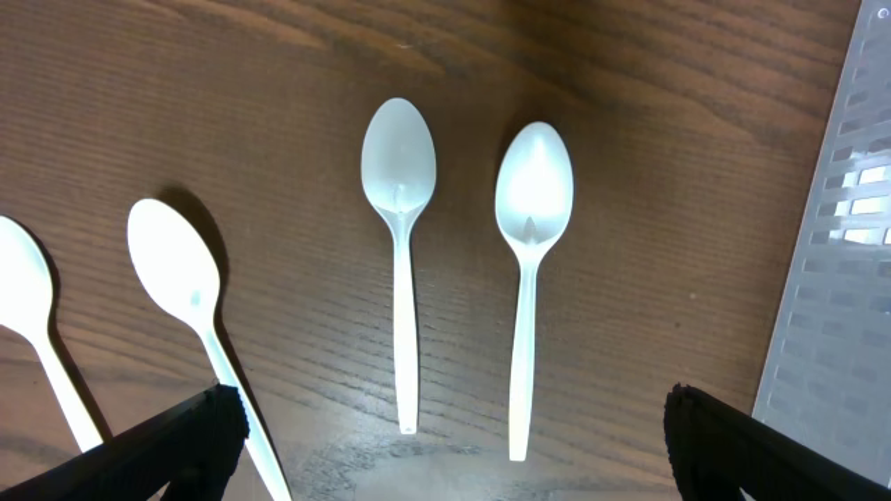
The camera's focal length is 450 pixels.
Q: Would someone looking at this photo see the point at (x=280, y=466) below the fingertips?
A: Yes.
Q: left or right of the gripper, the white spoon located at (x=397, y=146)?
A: Confirmed: left.
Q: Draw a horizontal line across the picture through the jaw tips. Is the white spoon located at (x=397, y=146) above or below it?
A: In the picture, the white spoon located at (x=397, y=146) is above the jaw tips.
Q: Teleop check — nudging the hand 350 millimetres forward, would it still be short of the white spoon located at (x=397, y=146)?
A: no
